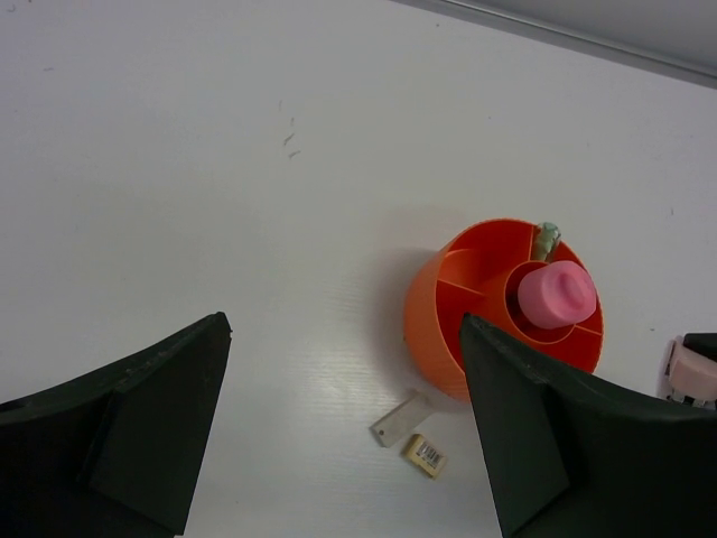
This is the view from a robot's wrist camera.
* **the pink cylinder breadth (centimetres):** 4.9
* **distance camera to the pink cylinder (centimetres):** 28.5
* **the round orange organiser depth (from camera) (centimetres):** 32.8
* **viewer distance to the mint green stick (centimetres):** 35.7
